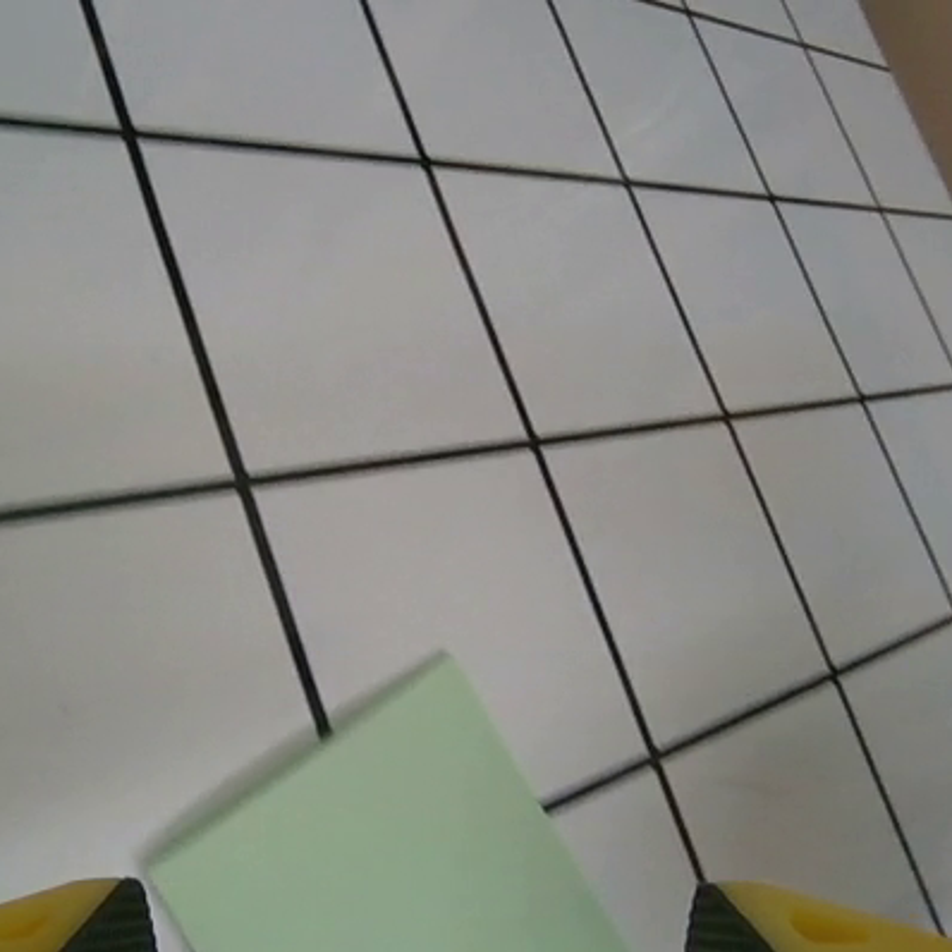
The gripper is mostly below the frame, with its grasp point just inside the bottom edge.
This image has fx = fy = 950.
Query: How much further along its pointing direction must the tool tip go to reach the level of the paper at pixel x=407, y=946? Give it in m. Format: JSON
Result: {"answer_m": 0.086}
